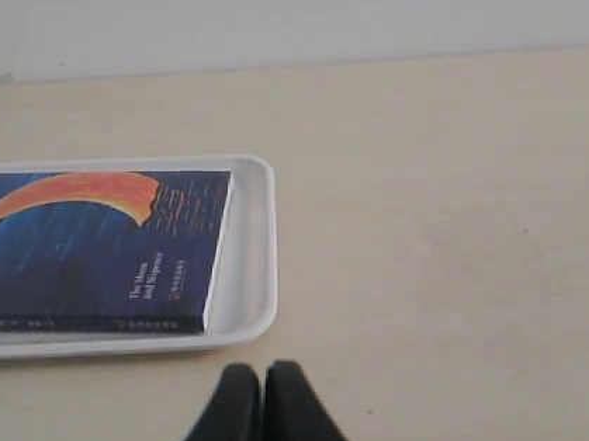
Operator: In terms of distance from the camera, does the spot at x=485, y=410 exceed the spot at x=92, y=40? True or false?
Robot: False
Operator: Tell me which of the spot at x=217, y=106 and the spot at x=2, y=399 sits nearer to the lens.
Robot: The spot at x=2, y=399
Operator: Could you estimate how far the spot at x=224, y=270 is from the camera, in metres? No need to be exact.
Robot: 0.42 metres
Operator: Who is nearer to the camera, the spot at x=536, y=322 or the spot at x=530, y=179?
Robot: The spot at x=536, y=322
